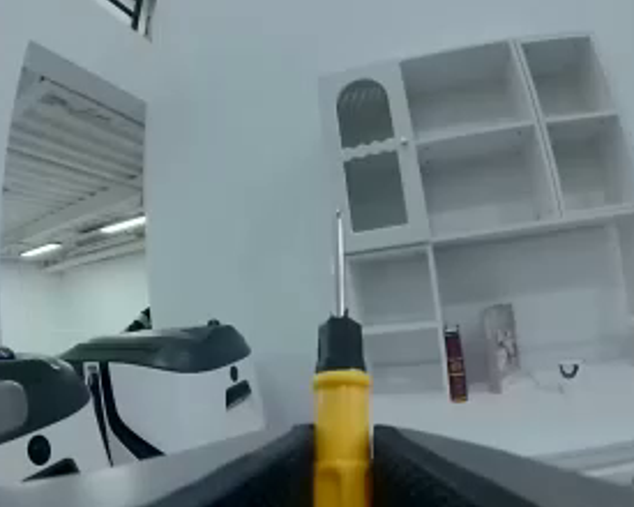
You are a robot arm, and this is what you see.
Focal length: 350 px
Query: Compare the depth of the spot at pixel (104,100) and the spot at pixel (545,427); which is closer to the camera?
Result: the spot at pixel (545,427)
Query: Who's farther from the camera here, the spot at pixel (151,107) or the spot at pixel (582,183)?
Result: the spot at pixel (151,107)
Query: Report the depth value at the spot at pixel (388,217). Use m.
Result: 1.079 metres
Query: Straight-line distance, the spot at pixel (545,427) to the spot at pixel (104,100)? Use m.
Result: 2.568 metres
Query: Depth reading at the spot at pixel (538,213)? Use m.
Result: 1.093 metres
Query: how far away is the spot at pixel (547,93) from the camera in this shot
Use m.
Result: 1.095 metres
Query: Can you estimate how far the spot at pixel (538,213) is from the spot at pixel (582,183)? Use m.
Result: 0.215 metres
